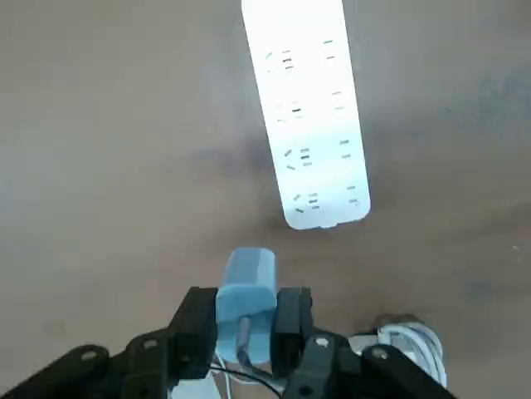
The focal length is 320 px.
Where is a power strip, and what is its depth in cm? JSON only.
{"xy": [295, 36], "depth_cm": 26.5}
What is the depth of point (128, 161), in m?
0.326
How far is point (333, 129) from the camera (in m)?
0.281
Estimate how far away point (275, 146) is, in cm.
28.9
